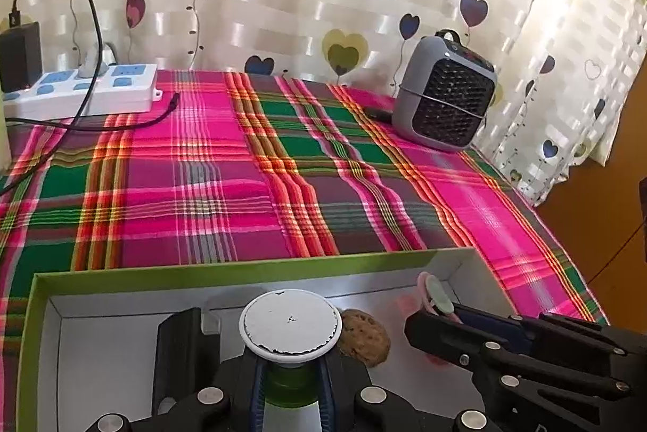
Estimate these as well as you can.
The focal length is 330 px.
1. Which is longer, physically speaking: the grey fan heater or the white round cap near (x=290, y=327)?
grey fan heater
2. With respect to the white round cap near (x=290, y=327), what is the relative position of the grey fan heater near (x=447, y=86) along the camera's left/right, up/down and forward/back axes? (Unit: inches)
right 6.8, up 7.9 and forward 7.7
